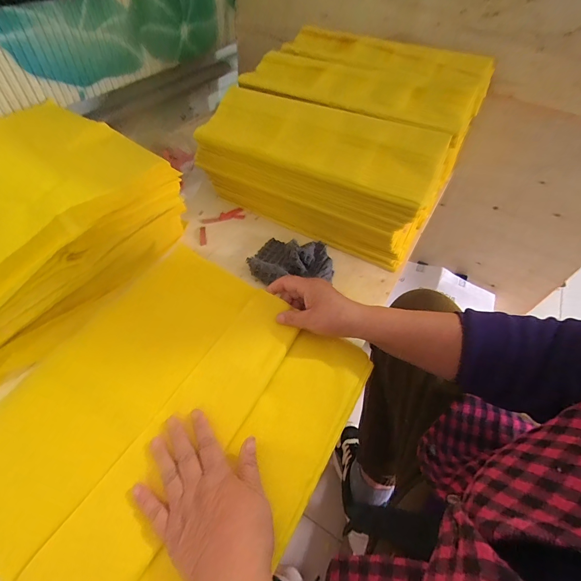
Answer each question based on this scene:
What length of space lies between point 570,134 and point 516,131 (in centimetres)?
9.6

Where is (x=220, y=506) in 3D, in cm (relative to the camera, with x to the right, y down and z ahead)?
(-5.9, 18.2, 26.4)

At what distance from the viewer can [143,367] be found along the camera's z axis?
1.209ft

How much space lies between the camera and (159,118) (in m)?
0.837

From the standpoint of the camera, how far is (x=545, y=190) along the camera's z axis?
70.5 cm

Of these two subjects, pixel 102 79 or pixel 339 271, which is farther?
pixel 102 79

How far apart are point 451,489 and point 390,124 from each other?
1.493 ft

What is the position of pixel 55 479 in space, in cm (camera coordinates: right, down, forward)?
(-22.4, 18.0, 29.7)

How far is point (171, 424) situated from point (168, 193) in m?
0.325

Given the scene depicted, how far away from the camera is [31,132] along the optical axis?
449 mm

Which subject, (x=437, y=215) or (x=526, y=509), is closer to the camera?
(x=526, y=509)

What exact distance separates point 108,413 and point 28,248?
19.6 cm

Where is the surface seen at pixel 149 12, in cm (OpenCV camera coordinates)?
(-27.9, -54.9, 62.0)

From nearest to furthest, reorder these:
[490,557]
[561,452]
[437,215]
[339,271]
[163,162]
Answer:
1. [490,557]
2. [561,452]
3. [163,162]
4. [339,271]
5. [437,215]

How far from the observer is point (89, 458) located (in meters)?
0.311

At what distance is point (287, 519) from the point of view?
291mm

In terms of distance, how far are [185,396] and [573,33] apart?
882 mm

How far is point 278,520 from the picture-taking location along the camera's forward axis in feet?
0.950

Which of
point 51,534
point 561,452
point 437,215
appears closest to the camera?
point 561,452

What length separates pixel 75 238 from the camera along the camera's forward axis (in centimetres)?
37.7

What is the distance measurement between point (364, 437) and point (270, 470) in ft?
1.006

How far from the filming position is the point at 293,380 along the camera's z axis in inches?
14.77
